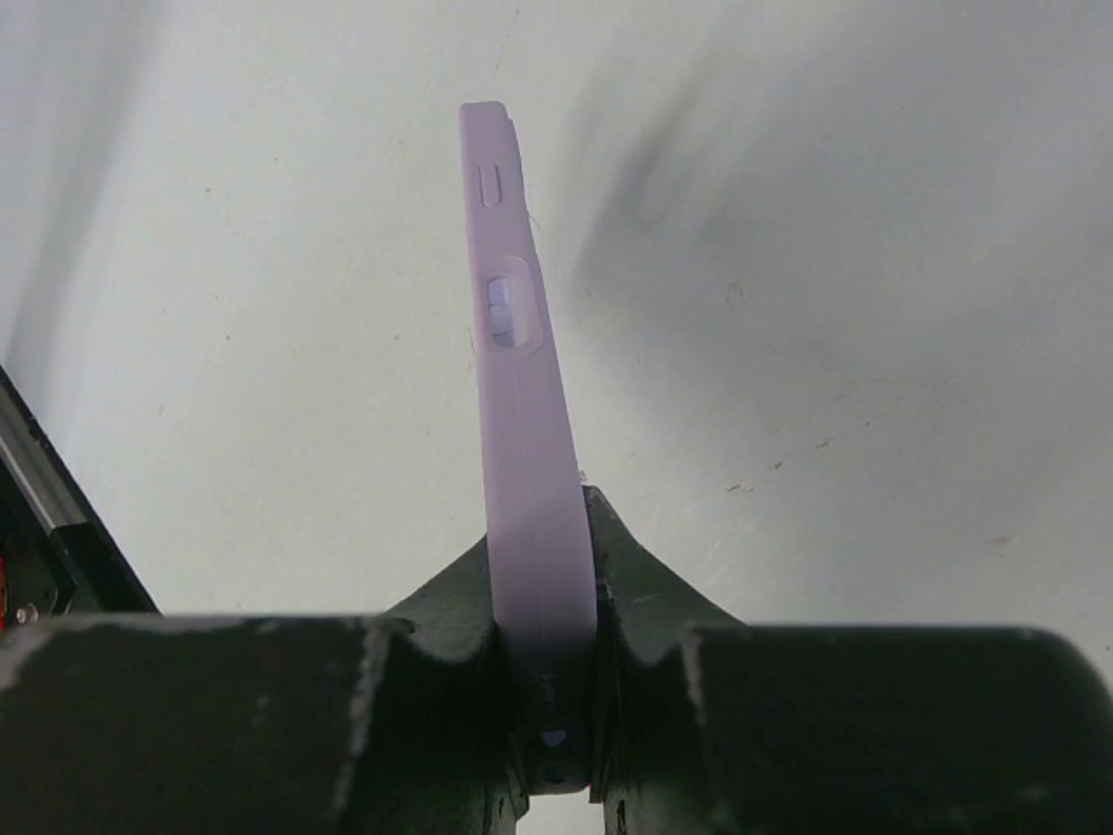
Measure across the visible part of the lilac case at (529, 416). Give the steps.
Physical size ≈ 1.2 cm
Edge pixels: (481, 421), (566, 413)
Apparent size = √((566 - 481)² + (421 - 413)²) = 85 px
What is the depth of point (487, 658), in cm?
6.2
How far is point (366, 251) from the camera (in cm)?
30.1
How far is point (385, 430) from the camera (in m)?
0.300
